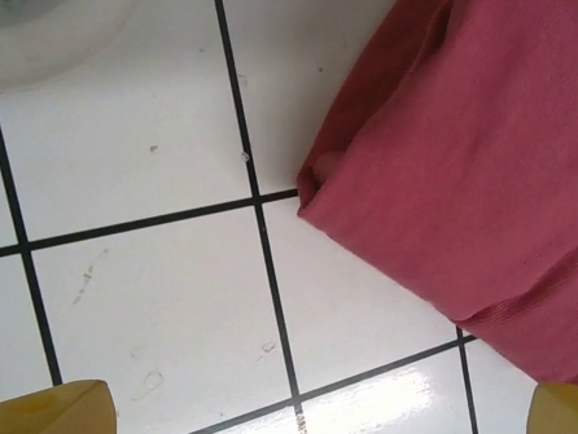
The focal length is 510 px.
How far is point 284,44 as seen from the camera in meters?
0.246

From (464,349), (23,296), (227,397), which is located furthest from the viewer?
(464,349)

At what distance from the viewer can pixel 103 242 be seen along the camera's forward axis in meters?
0.222

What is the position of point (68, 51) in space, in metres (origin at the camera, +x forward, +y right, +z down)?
(0.120, -0.051, -0.038)

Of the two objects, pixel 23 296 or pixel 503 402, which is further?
pixel 503 402

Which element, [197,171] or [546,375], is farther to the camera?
[546,375]

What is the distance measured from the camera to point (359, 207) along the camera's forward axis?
0.731 feet

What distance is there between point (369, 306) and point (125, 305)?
0.119 meters

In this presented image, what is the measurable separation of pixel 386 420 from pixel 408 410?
0.014 metres

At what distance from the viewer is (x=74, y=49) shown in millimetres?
121

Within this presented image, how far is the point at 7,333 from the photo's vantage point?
0.691 feet

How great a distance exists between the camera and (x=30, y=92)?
21.2 centimetres

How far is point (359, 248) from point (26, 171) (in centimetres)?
14.5

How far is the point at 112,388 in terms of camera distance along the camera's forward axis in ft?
0.735

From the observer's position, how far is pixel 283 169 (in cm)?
24.7

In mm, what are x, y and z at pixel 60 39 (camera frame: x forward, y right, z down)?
(119, -52, -40)

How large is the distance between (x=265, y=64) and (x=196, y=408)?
163 millimetres

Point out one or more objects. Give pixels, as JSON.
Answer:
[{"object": "red cloth", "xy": [537, 179]}]
